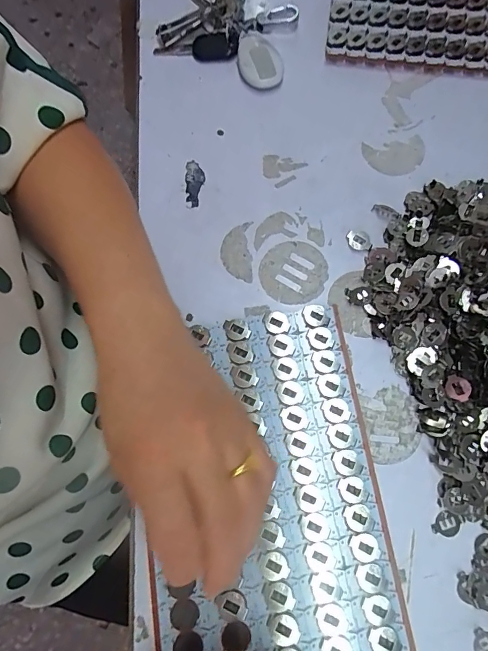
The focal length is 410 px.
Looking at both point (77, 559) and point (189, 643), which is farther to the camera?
point (77, 559)

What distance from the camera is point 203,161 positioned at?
1.232 ft

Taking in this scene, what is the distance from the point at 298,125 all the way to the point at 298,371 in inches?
8.82

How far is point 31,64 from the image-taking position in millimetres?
290

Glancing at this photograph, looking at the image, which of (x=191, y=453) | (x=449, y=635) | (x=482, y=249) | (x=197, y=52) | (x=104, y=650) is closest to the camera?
(x=191, y=453)

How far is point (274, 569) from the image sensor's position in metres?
0.251

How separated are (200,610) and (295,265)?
0.822 ft

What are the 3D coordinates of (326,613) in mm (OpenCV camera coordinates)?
(52, 180, 239)

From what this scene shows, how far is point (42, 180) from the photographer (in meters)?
0.291

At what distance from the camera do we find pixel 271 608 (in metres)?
0.244

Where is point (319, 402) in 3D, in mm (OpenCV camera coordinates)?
(55, 56, 286)

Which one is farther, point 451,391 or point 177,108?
point 177,108

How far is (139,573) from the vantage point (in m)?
0.262

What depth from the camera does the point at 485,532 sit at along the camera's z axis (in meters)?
0.249

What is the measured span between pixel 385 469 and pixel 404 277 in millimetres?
143

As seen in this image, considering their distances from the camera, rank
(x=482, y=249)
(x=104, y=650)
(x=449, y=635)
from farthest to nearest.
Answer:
1. (x=104, y=650)
2. (x=482, y=249)
3. (x=449, y=635)

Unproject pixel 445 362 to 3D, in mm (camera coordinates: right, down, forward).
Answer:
(146, 27, 282)

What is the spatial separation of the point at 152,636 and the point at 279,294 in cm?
24.6

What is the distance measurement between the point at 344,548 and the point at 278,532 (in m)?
0.044

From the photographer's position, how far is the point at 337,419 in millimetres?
280

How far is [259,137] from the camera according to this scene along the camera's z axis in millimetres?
376

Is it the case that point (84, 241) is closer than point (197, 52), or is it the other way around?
point (84, 241)

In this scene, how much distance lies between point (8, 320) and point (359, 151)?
0.980 ft
